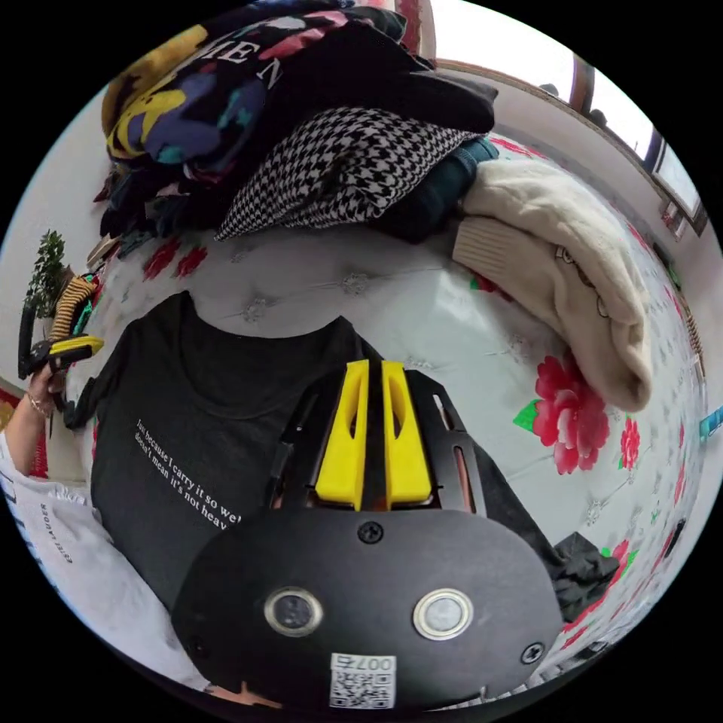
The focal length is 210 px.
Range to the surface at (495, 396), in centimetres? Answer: 19.5 cm
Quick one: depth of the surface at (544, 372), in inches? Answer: 7.8 in
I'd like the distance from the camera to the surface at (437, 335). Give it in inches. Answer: 8.6 in
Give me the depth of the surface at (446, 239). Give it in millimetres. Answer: 262 mm
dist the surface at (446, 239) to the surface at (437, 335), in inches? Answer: 6.4 in
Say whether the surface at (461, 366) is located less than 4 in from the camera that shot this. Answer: No
